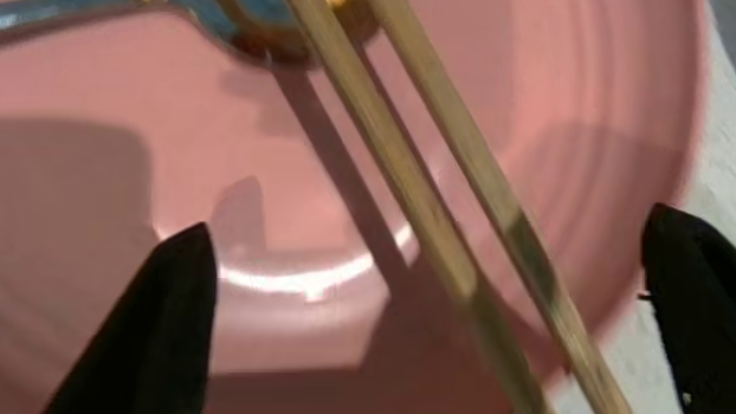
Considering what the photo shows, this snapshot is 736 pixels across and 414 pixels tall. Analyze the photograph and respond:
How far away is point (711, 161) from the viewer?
222 mm

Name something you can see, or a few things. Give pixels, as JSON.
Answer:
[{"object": "wooden chopsticks", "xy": [427, 186]}]

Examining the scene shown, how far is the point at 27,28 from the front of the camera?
178mm

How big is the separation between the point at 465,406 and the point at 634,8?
10.8 centimetres

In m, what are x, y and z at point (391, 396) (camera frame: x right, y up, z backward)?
(0.005, -0.043, -0.170)

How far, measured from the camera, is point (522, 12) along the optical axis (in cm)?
20.1

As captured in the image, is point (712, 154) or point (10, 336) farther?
point (712, 154)

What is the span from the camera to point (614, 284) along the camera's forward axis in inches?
6.93

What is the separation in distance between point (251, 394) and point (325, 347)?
20 millimetres

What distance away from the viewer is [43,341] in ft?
0.520

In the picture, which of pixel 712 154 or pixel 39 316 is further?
pixel 712 154

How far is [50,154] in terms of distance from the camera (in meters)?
0.174

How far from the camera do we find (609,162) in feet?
0.621

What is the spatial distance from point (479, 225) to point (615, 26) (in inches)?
2.42

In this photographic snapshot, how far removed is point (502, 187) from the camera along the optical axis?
0.171m

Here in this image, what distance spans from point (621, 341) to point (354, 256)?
0.259 ft

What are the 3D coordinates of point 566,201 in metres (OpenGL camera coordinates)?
(0.048, 0.001, -0.188)
